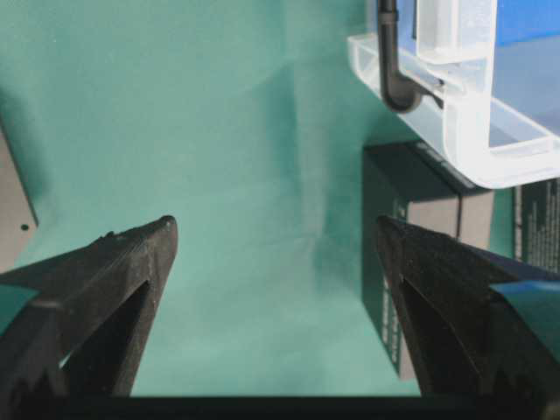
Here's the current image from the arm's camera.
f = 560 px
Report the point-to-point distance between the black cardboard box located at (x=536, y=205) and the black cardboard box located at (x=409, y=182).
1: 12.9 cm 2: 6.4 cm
1
